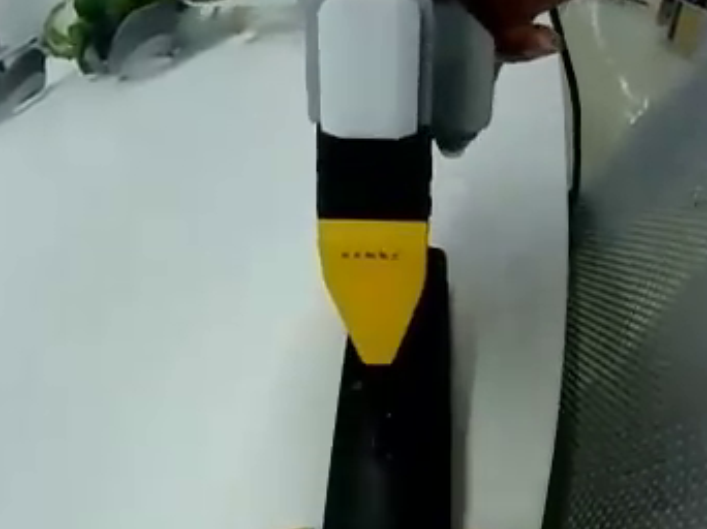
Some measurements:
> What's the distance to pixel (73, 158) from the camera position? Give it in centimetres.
It's roughly 32.6 centimetres from the lens.
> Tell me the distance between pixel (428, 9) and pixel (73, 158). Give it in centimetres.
Best guess: 37.3 centimetres.
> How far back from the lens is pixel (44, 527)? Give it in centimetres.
That's 11.7 centimetres.
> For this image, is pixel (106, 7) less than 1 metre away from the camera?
yep
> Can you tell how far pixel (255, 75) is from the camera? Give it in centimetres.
It's about 39.2 centimetres away.
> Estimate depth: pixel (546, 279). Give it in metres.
Its depth is about 0.177 metres.
